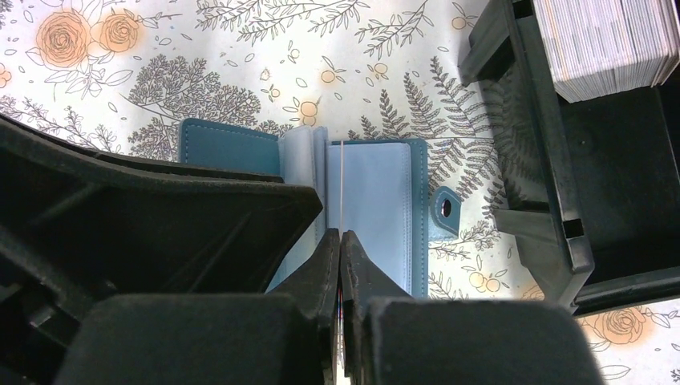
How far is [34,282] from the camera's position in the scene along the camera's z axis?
0.071 meters

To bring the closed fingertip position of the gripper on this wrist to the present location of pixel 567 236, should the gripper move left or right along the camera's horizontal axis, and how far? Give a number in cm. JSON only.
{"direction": "right", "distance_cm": 8.8}

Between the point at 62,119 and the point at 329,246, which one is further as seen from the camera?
the point at 62,119

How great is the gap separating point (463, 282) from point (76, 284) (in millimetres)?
196

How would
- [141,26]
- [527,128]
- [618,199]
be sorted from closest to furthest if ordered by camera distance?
[527,128] → [618,199] → [141,26]

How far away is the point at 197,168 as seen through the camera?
131 mm

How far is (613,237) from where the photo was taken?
20.5 centimetres

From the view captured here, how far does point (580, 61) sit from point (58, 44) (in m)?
0.312

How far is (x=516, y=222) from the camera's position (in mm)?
178

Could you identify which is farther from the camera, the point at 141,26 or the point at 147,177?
the point at 141,26

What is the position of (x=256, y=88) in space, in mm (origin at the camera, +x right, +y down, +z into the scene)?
(-57, -70, 225)

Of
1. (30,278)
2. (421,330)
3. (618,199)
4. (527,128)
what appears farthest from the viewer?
(618,199)

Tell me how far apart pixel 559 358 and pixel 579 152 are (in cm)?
21.9

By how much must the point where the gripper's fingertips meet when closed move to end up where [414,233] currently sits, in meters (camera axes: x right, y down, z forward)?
(0.042, 0.004, 0.055)

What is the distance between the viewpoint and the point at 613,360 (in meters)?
0.207

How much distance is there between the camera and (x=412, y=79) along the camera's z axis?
0.713ft

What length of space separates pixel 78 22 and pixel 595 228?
14.25 inches

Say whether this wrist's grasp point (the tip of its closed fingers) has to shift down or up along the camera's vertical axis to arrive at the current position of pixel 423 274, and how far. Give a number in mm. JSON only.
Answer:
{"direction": "down", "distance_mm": 28}

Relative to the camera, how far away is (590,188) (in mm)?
206

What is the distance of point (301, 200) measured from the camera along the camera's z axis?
13.6 cm

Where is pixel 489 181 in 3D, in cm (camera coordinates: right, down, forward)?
(9.0, -0.9, 21.3)

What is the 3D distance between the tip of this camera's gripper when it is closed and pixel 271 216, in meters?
0.036

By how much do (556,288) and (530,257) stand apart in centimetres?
3.4

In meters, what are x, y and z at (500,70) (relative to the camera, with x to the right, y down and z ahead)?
(0.080, -0.063, 0.174)

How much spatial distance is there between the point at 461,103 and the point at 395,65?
47mm

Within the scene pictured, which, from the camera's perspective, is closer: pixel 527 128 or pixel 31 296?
pixel 31 296

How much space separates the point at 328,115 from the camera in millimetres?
221
